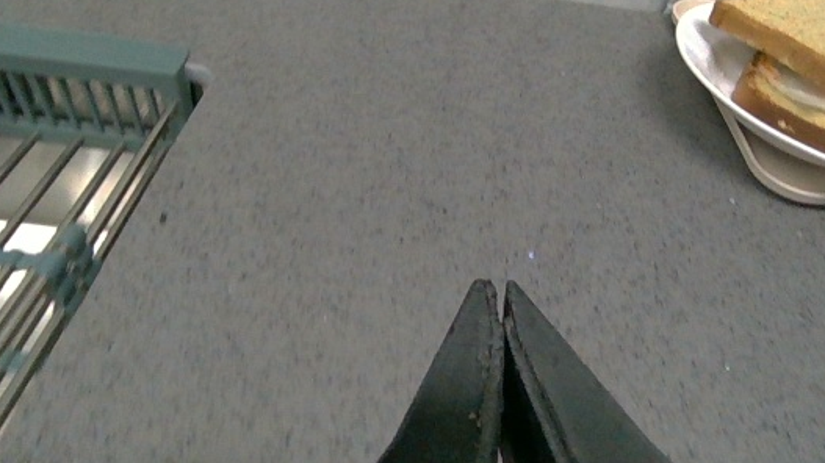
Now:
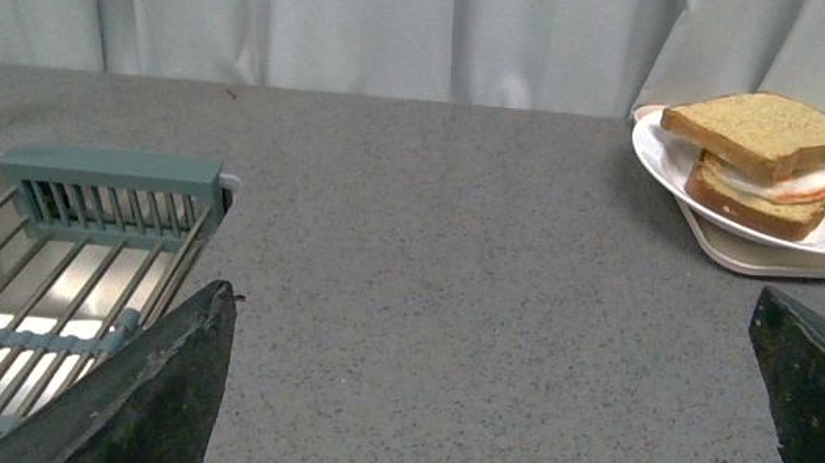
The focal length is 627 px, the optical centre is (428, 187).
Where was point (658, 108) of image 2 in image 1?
[705, 1]
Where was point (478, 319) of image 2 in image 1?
[487, 247]
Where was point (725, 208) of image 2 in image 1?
[781, 123]
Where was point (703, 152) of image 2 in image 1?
[758, 55]
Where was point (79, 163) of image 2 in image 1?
[19, 47]
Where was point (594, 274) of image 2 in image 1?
[623, 196]
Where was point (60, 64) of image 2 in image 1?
out of view
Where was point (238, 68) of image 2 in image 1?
out of view
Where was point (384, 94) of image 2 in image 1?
out of view
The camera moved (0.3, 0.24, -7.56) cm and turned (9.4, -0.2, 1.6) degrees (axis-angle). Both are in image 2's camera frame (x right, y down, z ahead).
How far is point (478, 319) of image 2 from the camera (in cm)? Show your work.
Same point in image 1: (487, 247)
Lens distortion: small
Without the rotation = (487, 247) rotated by (-9.4, 0.2, -1.6) degrees = (494, 352)
Shift in y = 352 - 319 = 33 px
Pixels from centre = 352 - 187 = 165 px
Depth = (focal length * move down - pixels from centre * move ahead) / shift = (627 * 0.24 - 165 * (-7.56)) / 33 = (150.48 - (-1247.4)) / 33 = 1397.88 / 33 = 42.4 cm
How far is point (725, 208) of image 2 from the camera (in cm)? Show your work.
Same point in image 1: (781, 123)
Lens distortion: small
Without the rotation = (781, 123) rotated by (-9.4, 0.2, -1.6) degrees = (782, 216)
Shift in x = 782 - 725 = 57 px
Pixels from centre = 782 - 428 = 354 px
Depth = (focal length * move right - pixels from centre * move ahead) / shift = (627 * 0.3 - 354 * (-7.56)) / 57 = (188.1 - (-2676.24)) / 57 = 2864.34 / 57 = 50.3 cm
